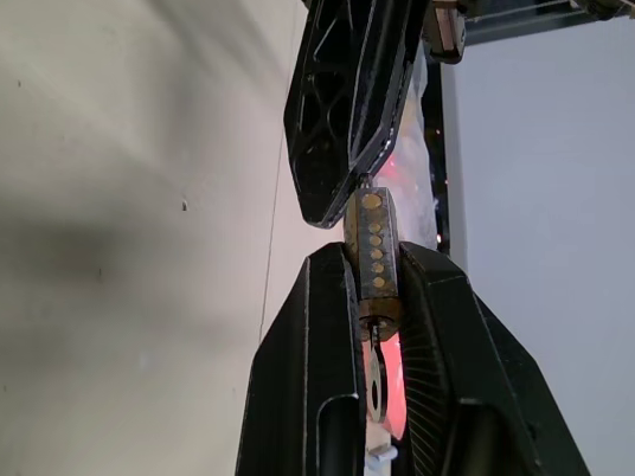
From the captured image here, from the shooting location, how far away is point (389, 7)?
112 mm

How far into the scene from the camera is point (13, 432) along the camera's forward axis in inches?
4.35

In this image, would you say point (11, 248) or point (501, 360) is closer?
point (501, 360)

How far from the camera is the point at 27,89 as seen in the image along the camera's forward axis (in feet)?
0.393

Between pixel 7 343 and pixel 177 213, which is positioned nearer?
pixel 7 343

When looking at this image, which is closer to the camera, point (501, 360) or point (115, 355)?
point (501, 360)

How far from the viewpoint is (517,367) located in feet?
0.216

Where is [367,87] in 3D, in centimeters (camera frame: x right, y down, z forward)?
(1.2, -3.5, 10.9)

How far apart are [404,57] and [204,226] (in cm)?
11.7

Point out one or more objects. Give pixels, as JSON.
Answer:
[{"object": "key", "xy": [374, 378]}]

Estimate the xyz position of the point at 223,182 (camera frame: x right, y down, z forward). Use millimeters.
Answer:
(-45, -26, 219)

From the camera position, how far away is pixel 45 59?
4.96 inches

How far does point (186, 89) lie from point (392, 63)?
0.367ft

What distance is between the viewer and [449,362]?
63 mm

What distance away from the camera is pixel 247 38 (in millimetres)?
249

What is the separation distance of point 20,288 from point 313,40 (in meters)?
0.096

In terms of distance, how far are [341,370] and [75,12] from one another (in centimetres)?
13.9

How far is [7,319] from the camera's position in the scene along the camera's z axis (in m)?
0.111
